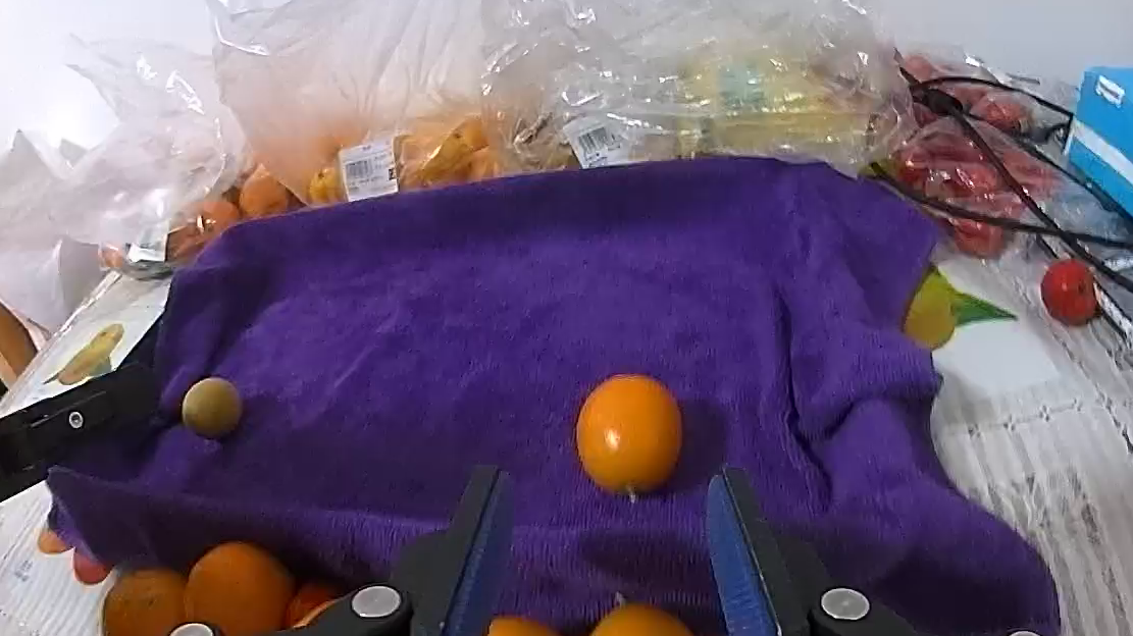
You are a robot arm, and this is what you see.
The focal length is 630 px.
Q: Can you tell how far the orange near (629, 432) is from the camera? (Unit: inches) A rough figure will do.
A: 7 in
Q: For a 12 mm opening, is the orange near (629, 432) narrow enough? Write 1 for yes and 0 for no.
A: 0
